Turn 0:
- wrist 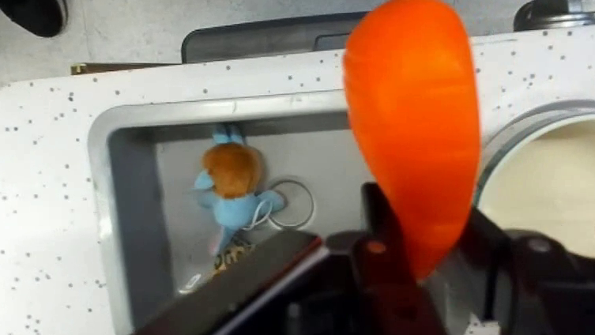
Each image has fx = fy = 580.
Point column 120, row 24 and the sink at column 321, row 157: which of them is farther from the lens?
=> Point column 120, row 24
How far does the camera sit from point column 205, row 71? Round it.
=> Approx. 0.39 m
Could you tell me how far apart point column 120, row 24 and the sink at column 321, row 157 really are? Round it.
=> Approx. 0.66 m
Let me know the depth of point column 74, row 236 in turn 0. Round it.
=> Approx. 0.43 m
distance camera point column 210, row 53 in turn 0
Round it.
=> Approx. 0.52 m
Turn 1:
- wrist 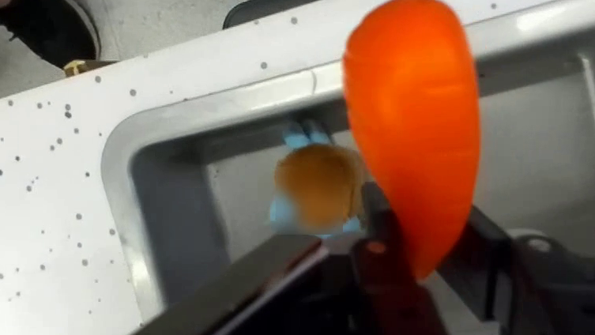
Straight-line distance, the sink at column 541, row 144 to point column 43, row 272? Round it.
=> Approx. 0.25 m
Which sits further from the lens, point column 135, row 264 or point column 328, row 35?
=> Point column 135, row 264
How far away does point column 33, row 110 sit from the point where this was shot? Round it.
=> Approx. 0.27 m
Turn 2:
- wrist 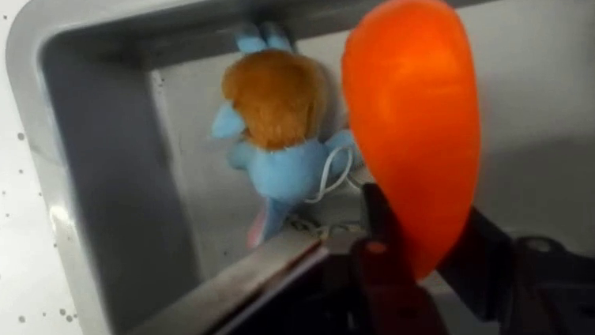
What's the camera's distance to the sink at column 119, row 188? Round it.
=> Approx. 0.26 m
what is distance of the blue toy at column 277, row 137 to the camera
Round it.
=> Approx. 0.24 m
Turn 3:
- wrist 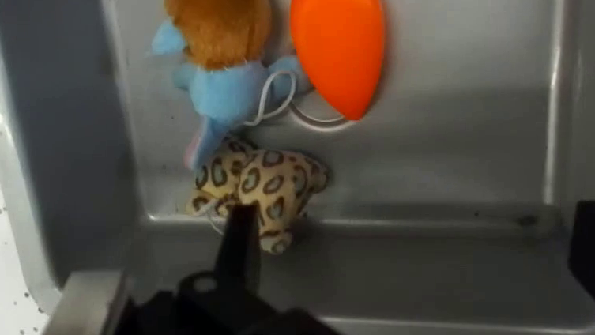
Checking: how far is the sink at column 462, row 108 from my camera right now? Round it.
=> Approx. 0.25 m
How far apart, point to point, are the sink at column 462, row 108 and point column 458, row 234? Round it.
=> Approx. 0.06 m
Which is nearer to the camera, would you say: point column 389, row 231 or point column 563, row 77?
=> Point column 563, row 77
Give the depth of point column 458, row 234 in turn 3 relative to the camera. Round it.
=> Approx. 0.27 m
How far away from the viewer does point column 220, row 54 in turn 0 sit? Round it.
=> Approx. 0.51 m
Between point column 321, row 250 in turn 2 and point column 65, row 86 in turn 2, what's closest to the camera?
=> Point column 321, row 250 in turn 2
